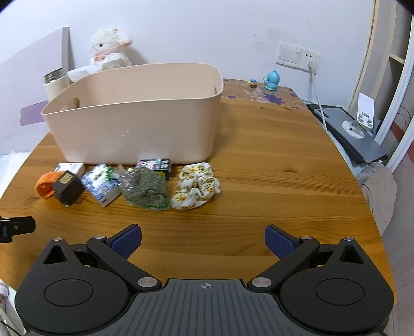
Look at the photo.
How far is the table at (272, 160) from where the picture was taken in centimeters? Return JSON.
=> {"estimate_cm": 32.2}
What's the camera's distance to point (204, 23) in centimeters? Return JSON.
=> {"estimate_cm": 47.4}
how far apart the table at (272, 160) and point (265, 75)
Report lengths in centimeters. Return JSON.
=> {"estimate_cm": 45.7}
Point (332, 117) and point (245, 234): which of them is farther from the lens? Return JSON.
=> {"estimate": "point (332, 117)"}
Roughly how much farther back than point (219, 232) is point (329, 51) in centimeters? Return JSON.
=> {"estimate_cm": 25.6}
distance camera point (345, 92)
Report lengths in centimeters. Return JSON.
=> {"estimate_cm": 59.7}
